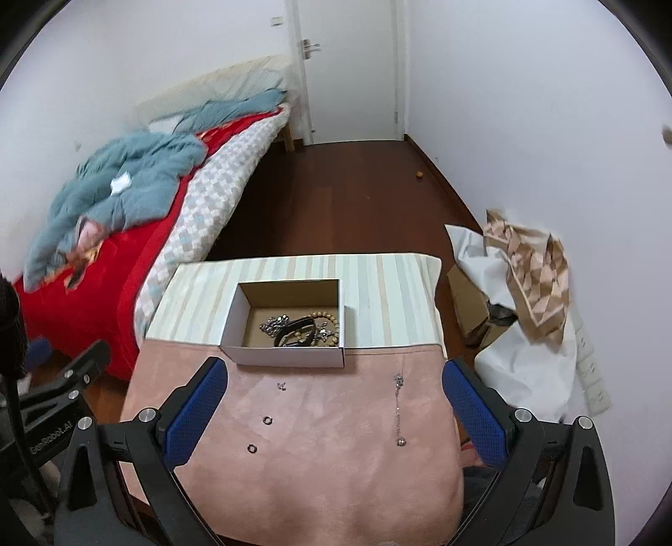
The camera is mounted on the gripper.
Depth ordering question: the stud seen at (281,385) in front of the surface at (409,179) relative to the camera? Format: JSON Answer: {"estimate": true}
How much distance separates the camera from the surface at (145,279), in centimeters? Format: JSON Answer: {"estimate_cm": 48.5}
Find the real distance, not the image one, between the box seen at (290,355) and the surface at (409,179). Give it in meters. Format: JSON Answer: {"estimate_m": 1.630}
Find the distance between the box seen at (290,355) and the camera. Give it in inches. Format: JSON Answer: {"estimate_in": 13.8}
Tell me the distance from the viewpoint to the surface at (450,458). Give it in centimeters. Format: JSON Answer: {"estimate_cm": 27.5}
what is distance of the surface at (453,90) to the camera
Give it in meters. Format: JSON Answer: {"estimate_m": 1.020}
